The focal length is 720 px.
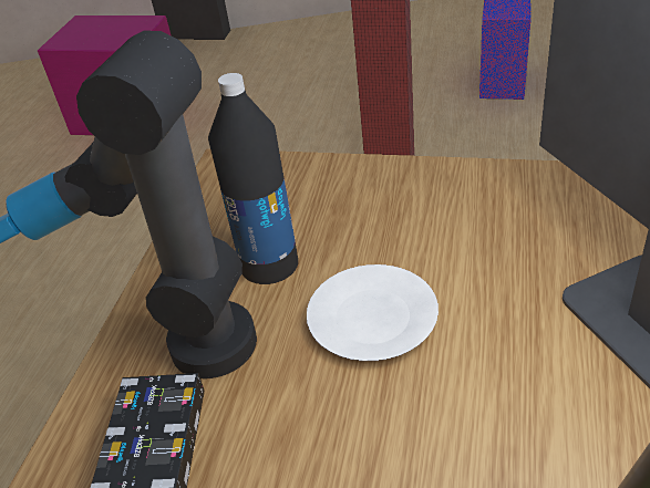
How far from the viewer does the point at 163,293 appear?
2.823 ft

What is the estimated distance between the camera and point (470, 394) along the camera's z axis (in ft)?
2.881

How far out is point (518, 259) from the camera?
1048 mm

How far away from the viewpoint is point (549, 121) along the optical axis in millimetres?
993

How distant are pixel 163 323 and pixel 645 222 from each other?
0.609 metres

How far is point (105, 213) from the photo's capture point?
993 millimetres

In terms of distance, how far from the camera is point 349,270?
104.5 centimetres

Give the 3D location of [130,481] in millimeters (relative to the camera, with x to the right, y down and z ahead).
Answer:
(-211, 258, 798)

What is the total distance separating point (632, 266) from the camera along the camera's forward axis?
99.9 centimetres

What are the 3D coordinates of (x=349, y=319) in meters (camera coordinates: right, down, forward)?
(0.033, 0.103, 0.990)

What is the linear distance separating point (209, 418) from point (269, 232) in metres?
0.263

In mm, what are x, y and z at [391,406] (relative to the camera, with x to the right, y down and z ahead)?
(81, 198, 878)

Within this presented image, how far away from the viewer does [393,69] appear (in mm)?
2447

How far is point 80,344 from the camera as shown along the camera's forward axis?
2.296 meters
